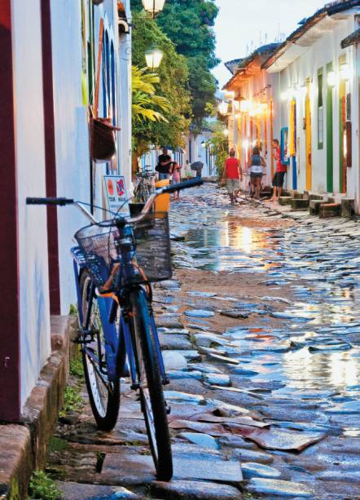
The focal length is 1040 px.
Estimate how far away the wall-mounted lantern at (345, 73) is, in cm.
2157.8
